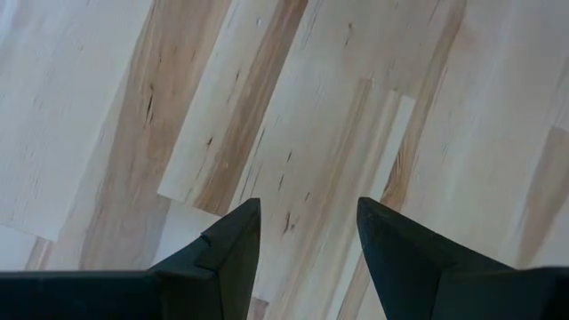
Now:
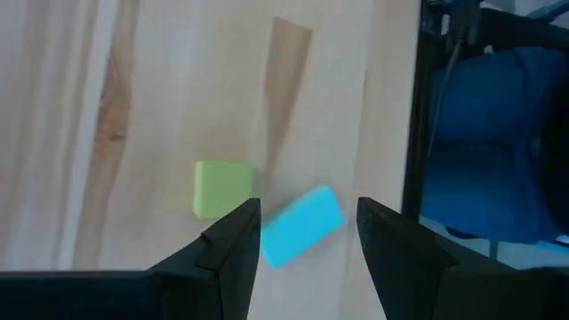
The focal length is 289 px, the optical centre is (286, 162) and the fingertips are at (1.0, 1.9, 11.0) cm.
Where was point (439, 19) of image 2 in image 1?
out of view
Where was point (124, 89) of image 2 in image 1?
[403, 186]
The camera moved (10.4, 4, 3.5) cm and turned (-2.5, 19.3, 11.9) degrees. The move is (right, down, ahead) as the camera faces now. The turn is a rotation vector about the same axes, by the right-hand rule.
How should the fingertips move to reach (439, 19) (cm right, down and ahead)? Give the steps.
In image 1: out of view, so can't triangulate
Estimated depth ≈ 24.8 cm
Right of the camera ≈ 13.3 cm
Down from the camera ≈ -12.5 cm
Offset = (right, down, depth) - fingertips = (13.3, -12.5, 24.8) - (1.0, 1.9, 11.0) = (12.3, -14.4, 13.8) cm
Would the fingertips close on that exact spot? no
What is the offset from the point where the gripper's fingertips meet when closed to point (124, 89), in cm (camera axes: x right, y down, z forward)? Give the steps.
In image 1: (403, 186)
Lens distortion: small
Corrected for the turn = (403, 186) rotated by (2.5, -19.3, -11.9) degrees = (301, 159)
Disparity in x = 301 - 124 = 177 px
Pixels from centre = 301 - 286 = 15 px
Depth = (focal length · move right - pixels from centre · move ahead) / disparity = (289 · 10.4 - 15 · 3.5) / 177 = (3005.6 - 52.5) / 177 = 2953.1 / 177 = 16.7 cm
Right of the camera = (x - centre x) · depth / focal length = (124 - 286) · 16.7 / 289 = -9.4 cm
Down from the camera = (y - centre y) · depth / focal length = (89 - 162) · 16.7 / 289 = -4.2 cm
Offset = (right, down, depth) - fingertips = (-9.4, -4.2, 16.7) - (1.0, 1.9, 11.0) = (-10.4, -6.1, 5.7) cm
Would the fingertips close on that exact spot? no
